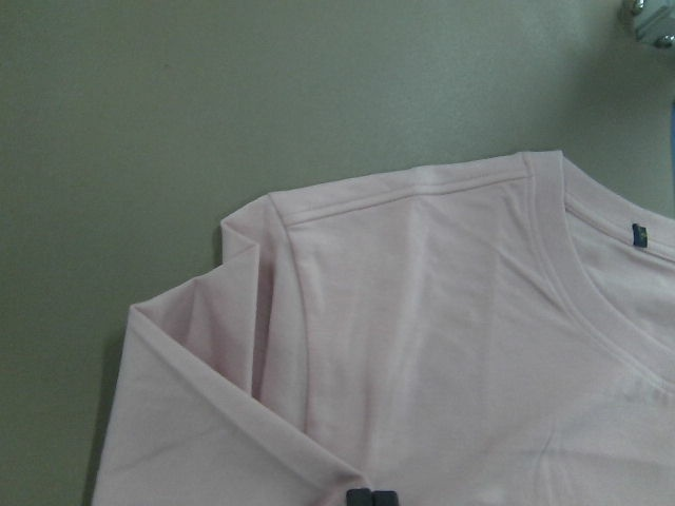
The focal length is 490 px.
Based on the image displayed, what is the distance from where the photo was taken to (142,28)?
21.8 cm

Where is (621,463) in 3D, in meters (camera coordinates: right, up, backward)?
(0.130, -0.095, -0.223)

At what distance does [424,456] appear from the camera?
0.202m

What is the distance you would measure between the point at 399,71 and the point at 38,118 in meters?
0.163

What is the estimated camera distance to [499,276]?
231 mm

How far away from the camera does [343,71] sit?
23.8cm

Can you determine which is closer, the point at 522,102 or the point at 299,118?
the point at 299,118

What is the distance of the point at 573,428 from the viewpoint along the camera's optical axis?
221mm

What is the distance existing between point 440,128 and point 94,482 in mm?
211

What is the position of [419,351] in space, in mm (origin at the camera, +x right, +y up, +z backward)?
(35, -42, -213)

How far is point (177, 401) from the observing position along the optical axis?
18.1 cm

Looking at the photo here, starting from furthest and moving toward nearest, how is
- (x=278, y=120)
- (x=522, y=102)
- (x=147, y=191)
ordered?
(x=522, y=102)
(x=278, y=120)
(x=147, y=191)

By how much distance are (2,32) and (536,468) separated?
0.292m

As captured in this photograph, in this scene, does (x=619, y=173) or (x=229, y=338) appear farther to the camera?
(x=619, y=173)

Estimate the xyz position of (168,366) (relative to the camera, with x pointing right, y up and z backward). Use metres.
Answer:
(-0.063, -0.041, -0.181)

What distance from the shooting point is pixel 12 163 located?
19.1 centimetres

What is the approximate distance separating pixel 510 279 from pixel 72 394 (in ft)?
0.625

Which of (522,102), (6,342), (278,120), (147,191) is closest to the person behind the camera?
(6,342)

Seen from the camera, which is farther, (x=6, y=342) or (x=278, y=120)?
(x=278, y=120)

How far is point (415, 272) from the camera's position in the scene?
0.221m

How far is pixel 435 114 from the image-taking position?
245 millimetres

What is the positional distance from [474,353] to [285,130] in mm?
132

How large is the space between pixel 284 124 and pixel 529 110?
13.2 cm
